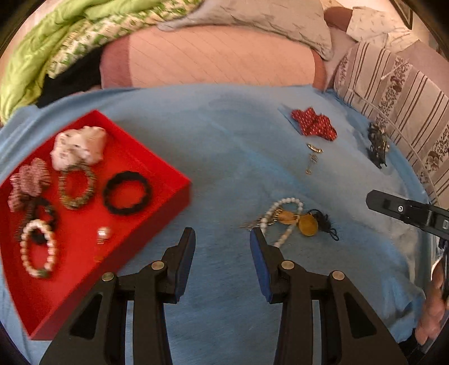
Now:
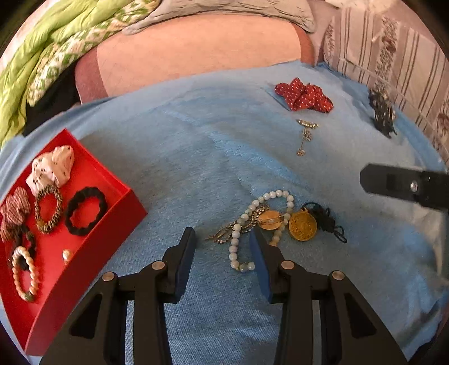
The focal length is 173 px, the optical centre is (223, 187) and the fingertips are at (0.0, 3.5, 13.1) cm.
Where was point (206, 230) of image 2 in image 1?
[240, 220]
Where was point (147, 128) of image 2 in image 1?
[183, 128]
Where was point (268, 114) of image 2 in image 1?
[285, 135]
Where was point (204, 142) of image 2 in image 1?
[235, 151]
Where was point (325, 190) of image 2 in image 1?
[326, 202]
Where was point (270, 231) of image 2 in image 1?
[285, 225]
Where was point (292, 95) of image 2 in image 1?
[305, 122]
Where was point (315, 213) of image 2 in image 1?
[317, 217]
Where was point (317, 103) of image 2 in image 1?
[325, 132]
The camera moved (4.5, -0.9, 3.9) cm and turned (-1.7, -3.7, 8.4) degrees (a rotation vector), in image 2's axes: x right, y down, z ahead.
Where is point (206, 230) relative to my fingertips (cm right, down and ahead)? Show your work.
In image 1: (240, 220)
Lens distortion: small
Without the rotation = (240, 220) rotated by (1.7, 3.7, -8.4) degrees = (256, 211)
Disparity in x = 256 - 206 = 50 px
Pixels from centre = 256 - 223 = 33 px
Depth = (focal length · move right - pixels from centre · move ahead) / disparity = (173 · 4.5 - 33 · 3.9) / 50 = (778.5 - 128.7) / 50 = 649.8 / 50 = 13.0 cm
Right of the camera = (x - centre x) · depth / focal length = (206 - 223) · 13.0 / 173 = -1.3 cm
Down from the camera = (y - centre y) · depth / focal length = (230 - 187) · 13.0 / 173 = 3.2 cm
From the fingertips = (right, down, depth) - fingertips = (-1.3, 3.2, 13.0) - (0.0, 3.5, 13.1) = (-1.3, -0.3, -0.1) cm
Is that point where the fingertips would close? yes
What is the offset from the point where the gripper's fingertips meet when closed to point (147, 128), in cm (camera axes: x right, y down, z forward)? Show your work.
In image 1: (183, 128)
Lens distortion: too large to triangulate
Depth by eye ≈ 21.2 cm
Right of the camera ≈ -10.4 cm
Down from the camera ≈ -8.1 cm
From the fingertips = (right, down, depth) - fingertips = (-10.4, -8.1, 21.2) - (0.0, 3.5, 13.1) = (-10.4, -11.6, 8.1) cm
Is that point where the fingertips would close? no
